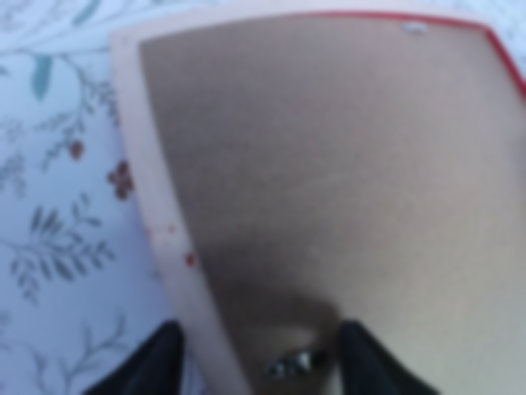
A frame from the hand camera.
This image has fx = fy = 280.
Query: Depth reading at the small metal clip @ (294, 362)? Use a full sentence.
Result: The distance between the camera and the small metal clip @ (294, 362) comes out to 3.5 inches.
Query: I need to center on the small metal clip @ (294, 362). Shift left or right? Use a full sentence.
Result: The side of the gripper that the small metal clip @ (294, 362) is on is the right.
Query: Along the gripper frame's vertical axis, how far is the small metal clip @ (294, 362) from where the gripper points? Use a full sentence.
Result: The tool-frame vertical offset from the gripper line to the small metal clip @ (294, 362) comes out to 0.3 inches down.
